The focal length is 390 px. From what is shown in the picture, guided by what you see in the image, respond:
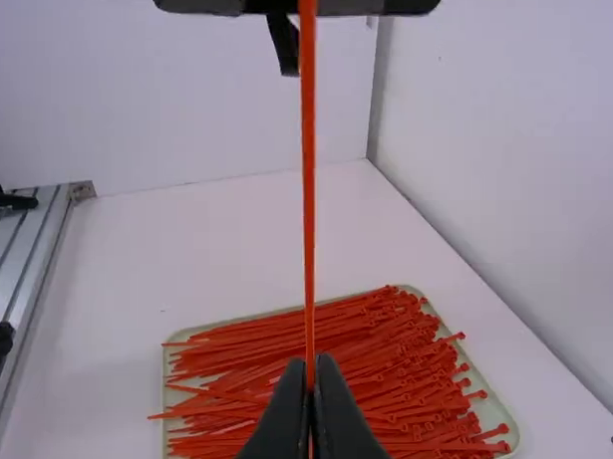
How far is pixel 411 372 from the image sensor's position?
0.467 meters

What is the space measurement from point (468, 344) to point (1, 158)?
863 mm

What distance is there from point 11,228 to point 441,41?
803 millimetres

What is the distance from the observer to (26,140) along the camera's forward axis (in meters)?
0.723

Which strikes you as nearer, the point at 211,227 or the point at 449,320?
the point at 449,320

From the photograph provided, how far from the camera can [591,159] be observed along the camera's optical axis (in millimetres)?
449

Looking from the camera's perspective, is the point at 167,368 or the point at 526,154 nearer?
the point at 167,368

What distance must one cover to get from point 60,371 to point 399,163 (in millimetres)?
721

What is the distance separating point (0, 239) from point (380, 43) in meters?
0.800

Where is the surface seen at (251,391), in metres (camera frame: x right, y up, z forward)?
(-0.064, -0.190, 0.453)

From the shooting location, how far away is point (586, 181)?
45.9 cm

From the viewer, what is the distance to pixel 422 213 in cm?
81.0

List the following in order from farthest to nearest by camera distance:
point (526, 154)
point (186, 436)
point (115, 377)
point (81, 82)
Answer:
point (81, 82), point (526, 154), point (115, 377), point (186, 436)

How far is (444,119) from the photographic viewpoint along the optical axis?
0.697 meters

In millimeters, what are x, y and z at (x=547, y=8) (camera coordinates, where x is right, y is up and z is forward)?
(296, 271, 477)

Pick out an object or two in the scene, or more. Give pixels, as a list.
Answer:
- strap [309,191]

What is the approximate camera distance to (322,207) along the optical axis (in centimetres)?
79.4

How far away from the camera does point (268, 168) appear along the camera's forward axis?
0.898 m
